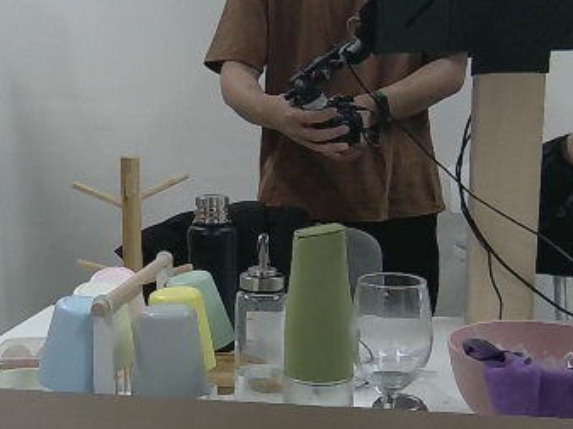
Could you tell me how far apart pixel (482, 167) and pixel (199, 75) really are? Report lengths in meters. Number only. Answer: 1.513
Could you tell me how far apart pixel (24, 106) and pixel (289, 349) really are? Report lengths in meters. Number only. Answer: 2.072
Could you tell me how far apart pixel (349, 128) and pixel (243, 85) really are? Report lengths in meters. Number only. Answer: 0.271
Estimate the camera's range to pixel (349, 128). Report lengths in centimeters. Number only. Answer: 153.2
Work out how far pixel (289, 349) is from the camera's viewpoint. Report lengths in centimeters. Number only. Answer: 77.8
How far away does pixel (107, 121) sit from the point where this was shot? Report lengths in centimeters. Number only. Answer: 259.4
